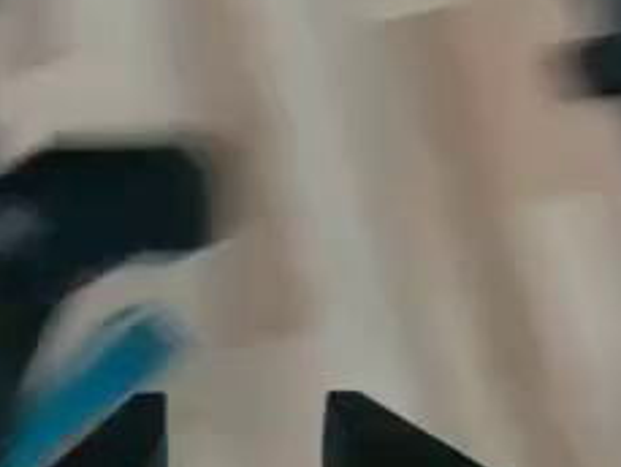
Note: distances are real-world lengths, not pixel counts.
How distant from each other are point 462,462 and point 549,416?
0.830 ft

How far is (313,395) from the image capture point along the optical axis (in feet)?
1.090

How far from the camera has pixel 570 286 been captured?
1.139ft

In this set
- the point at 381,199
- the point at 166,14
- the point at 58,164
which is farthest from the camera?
the point at 166,14

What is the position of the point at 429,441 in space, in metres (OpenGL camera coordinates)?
(0.012, -0.021, -0.092)

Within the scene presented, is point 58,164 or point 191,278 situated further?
point 191,278

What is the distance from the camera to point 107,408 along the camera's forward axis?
32.9cm

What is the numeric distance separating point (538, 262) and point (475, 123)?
65mm

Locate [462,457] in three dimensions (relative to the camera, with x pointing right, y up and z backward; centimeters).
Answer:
(1.4, -2.2, -8.7)

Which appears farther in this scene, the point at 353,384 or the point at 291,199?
the point at 291,199

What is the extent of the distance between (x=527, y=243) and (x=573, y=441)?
0.077 m

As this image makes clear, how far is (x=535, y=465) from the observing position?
0.319 m

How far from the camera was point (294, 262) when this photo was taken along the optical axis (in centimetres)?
35.6

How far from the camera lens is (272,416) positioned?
32.9 centimetres

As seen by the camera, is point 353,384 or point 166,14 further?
point 166,14

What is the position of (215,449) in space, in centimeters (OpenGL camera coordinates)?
(-3.6, -8.1, -32.4)

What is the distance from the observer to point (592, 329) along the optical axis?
34.0 centimetres

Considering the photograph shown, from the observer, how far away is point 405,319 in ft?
1.128

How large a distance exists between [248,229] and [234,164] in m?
0.032

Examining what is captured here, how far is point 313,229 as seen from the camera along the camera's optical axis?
362mm

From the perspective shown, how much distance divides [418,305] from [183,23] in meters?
0.173

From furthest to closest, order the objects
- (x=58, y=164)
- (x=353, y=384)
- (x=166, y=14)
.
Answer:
(x=166, y=14) > (x=353, y=384) > (x=58, y=164)

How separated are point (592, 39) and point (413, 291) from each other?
0.133m
